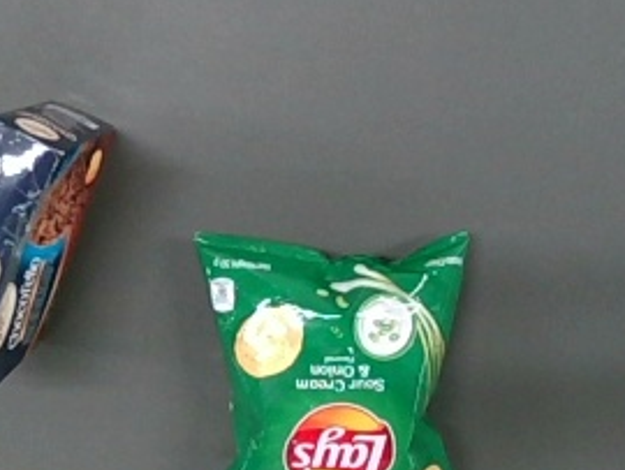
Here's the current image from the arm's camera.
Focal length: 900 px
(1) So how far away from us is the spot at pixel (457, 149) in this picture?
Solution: Approximately 55.3 centimetres
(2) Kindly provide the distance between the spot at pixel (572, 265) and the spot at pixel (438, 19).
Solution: Approximately 17.4 centimetres
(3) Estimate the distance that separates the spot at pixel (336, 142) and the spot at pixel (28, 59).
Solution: Approximately 19.2 centimetres
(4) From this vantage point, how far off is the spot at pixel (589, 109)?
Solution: Approximately 55.0 centimetres
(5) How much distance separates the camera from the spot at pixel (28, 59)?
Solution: Approximately 53.6 centimetres
